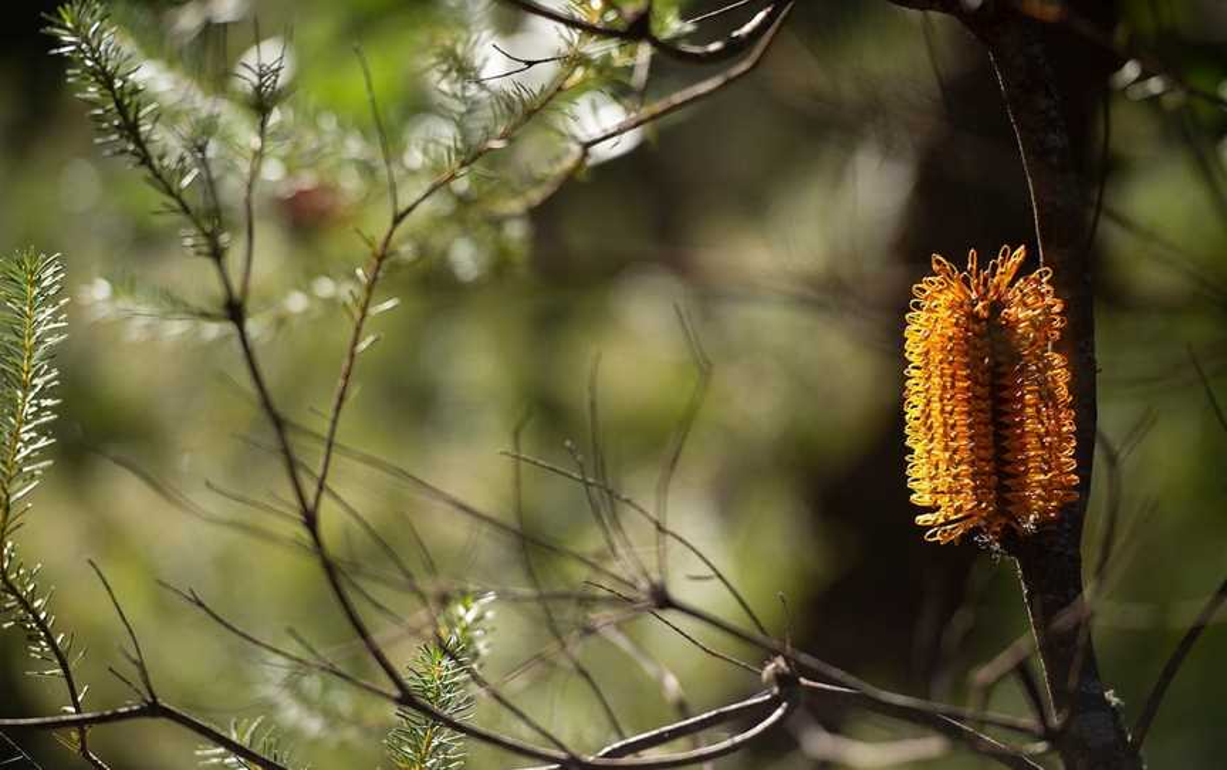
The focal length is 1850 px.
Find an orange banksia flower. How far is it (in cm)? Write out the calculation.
Location: (989, 399)
Opposite edges: (974, 252), (994, 541)
Apparent size = √((994 − 974)² + (541 − 252)²) = 290 px
True size ≈ 12.5 cm
Distance = focal length × true size ÷ apparent size = 1850 × 12.5 ÷ 290 = 79.7 cm
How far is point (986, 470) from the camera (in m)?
0.796
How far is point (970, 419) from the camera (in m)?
0.792
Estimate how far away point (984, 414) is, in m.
0.790
